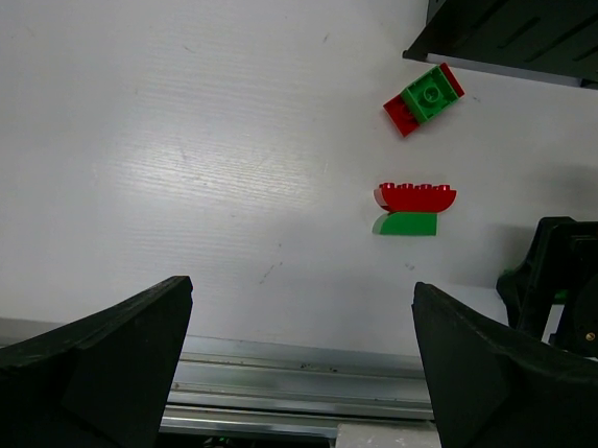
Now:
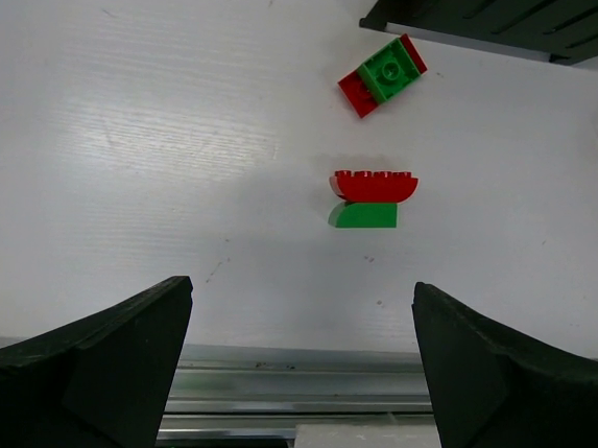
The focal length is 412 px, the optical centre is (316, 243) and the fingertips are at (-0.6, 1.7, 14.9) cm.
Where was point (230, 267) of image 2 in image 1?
[281, 270]
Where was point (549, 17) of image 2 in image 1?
[576, 45]
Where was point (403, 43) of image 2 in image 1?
[442, 70]
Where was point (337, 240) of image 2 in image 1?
[380, 247]
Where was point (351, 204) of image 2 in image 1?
[394, 213]
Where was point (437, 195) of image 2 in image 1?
[475, 208]
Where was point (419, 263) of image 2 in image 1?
[456, 271]
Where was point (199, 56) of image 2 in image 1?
[263, 85]
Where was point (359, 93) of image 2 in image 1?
[402, 115]
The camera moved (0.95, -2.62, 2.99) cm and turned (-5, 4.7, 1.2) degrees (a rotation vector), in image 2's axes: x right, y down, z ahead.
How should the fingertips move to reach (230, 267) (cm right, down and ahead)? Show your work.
Same point in image 1: (281, 270)
Lens distortion: small
Without the rotation = (281, 270) rotated by (5, -4.7, -1.2) degrees = (247, 235)
Disparity in y = 235 − 267 = -32 px
Pixels from centre = 235 − 243 = -8 px
Depth = (focal length × move down − pixels from centre × move ahead) ÷ disparity = (412 × (-2.62) − (-8) × 2.99) ÷ (-32) = (-1079.44 − (-23.92)) ÷ (-32) = -1055.52 ÷ (-32) = 33.0 cm
Right of the camera = (x − centre x) × depth ÷ focal length = (230 − 316) × 33.0 ÷ 412 = -6.9 cm
Down from the camera = (y − centre y) × depth ÷ focal length = (267 − 243) × 33.0 ÷ 412 = 1.9 cm
From the fingertips = (right, down, depth) − fingertips = (-6.9, 1.9, 33.0) − (-0.6, 1.7, 14.9) = (-6.3, 0.2, 18.1) cm
Would the fingertips close on that exact spot? no
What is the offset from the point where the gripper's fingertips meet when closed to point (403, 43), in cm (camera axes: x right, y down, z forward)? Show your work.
Same point in image 1: (442, 70)
Lens distortion: small
Without the rotation = (442, 70) rotated by (5, -4.7, -1.2) degrees = (406, 28)
Disparity in y = 28 − 43 = -15 px
Pixels from centre = 28 − 243 = -215 px
Depth = (focal length × move down − pixels from centre × move ahead) ÷ disparity = (412 × (-2.62) − (-215) × 2.99) ÷ (-15) = (-1079.44 − (-642.85)) ÷ (-15) = -436.59 ÷ (-15) = 29.1 cm
Right of the camera ≈ 6.2 cm
Down from the camera ≈ -14.3 cm
From the fingertips = (right, down, depth) − fingertips = (6.2, -14.3, 29.1) − (-0.6, 1.7, 14.9) = (6.8, -16.0, 14.2) cm
Would the fingertips close on that exact spot? no
